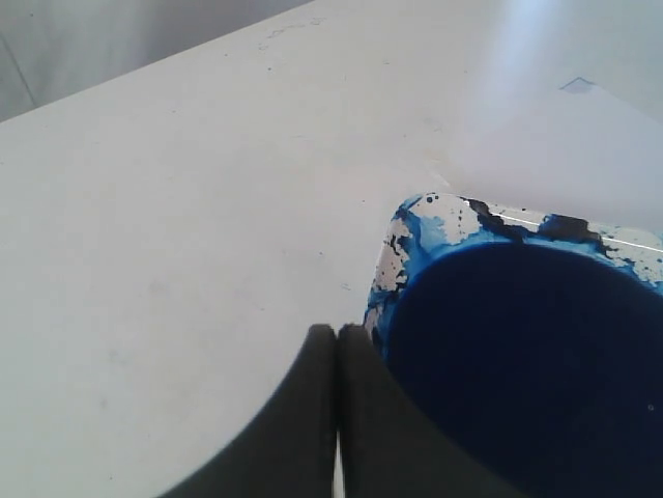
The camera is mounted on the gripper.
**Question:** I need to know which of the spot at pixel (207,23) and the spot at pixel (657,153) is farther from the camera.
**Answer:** The spot at pixel (207,23)

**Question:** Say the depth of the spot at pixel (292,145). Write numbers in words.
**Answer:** Forty-one centimetres

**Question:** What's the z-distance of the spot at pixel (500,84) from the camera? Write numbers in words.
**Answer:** Forty-six centimetres

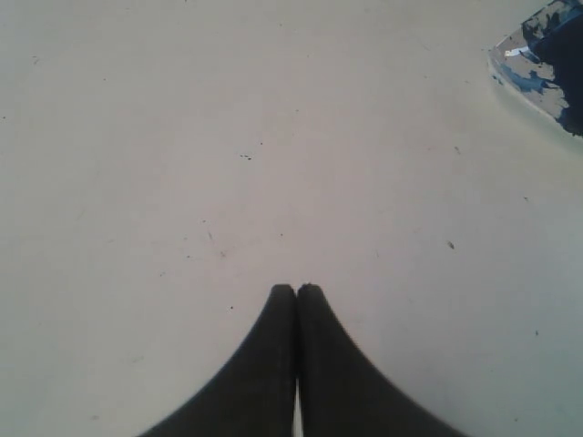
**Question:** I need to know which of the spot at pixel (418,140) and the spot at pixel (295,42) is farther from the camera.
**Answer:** The spot at pixel (295,42)

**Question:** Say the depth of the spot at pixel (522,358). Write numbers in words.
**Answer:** Twenty-two centimetres

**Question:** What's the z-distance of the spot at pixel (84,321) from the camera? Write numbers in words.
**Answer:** Twenty-five centimetres

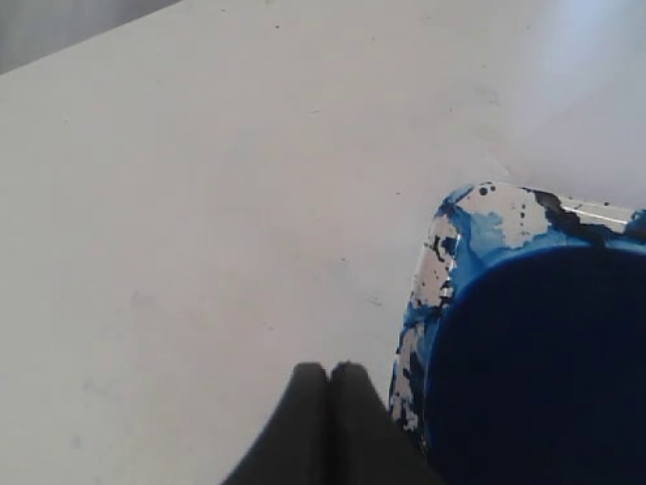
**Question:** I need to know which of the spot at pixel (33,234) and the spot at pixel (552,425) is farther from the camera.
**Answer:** The spot at pixel (33,234)

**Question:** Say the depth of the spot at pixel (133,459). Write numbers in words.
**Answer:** Twenty-eight centimetres

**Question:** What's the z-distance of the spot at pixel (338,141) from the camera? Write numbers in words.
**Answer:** Thirty-nine centimetres

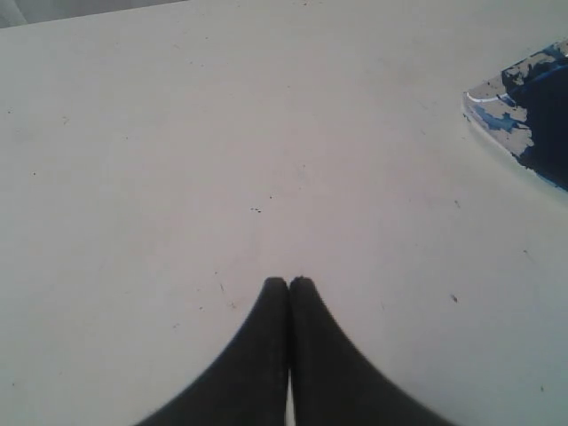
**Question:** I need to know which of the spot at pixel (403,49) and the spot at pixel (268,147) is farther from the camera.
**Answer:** The spot at pixel (403,49)

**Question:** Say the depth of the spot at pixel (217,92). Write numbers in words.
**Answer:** Forty-four centimetres

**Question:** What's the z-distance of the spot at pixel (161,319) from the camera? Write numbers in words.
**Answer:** Twenty-six centimetres

